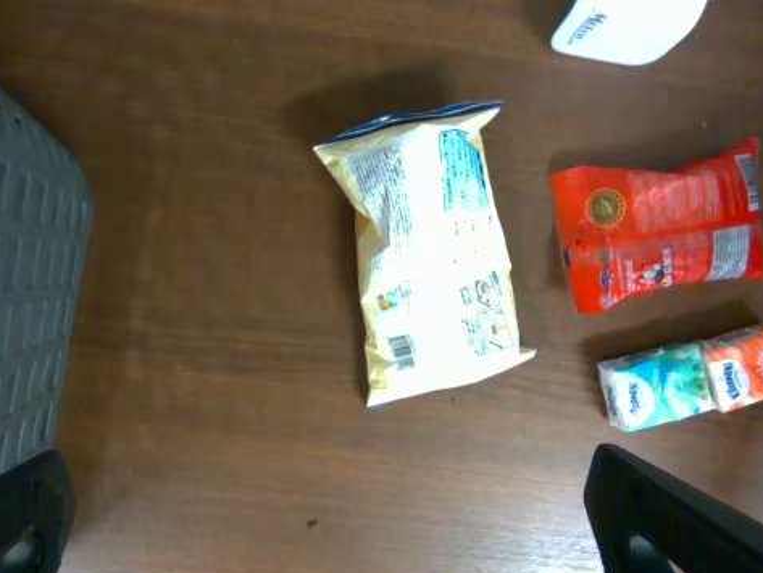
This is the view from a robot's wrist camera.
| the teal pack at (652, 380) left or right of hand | Right |
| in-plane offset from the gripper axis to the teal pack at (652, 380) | Right 10 inches and down 6 inches |
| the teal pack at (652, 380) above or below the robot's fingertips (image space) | Above |
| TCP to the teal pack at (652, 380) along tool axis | 10 inches |
